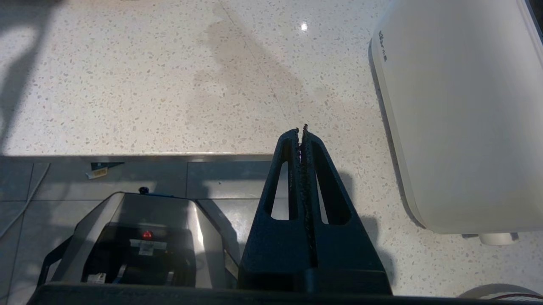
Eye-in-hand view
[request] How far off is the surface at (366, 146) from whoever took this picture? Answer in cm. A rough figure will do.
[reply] 30 cm
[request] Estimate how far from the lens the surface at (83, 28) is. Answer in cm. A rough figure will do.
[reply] 31 cm
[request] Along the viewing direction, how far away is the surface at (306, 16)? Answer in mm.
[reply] 326 mm
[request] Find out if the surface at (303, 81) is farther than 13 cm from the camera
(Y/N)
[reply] Y
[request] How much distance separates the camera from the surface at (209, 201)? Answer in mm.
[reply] 1067 mm
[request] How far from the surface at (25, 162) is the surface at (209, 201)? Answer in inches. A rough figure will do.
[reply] 32 in
